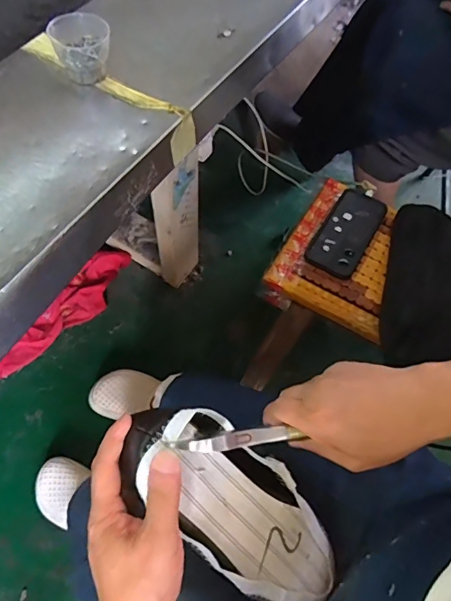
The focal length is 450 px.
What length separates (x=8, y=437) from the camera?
1014 mm

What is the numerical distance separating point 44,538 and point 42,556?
0.032 meters

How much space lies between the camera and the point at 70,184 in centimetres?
45.1

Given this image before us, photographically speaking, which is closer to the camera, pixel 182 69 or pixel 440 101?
pixel 182 69

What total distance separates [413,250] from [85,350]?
799 millimetres

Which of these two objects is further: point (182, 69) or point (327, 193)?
point (327, 193)

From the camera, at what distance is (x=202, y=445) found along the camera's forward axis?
343mm

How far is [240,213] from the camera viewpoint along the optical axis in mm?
1324

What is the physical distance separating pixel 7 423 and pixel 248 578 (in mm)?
830

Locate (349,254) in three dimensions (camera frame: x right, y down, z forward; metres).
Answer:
(0.196, -0.072, 0.716)

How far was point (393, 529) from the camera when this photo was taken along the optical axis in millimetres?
429

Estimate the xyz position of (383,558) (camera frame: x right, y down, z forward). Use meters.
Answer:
(0.140, 0.230, 0.405)

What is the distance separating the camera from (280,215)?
4.535ft

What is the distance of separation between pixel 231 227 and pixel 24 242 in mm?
920

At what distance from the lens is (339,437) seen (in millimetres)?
344

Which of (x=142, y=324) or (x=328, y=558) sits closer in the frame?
(x=328, y=558)

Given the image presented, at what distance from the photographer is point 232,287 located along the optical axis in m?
1.200

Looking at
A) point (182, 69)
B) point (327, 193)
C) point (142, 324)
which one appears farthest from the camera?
point (142, 324)

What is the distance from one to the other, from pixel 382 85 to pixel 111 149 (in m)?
0.591

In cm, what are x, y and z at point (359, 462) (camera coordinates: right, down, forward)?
(10.3, 12.4, 34.9)

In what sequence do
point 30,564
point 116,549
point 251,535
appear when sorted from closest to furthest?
1. point 116,549
2. point 251,535
3. point 30,564

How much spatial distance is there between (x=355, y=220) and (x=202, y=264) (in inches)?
22.97

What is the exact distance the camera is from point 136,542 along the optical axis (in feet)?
1.024
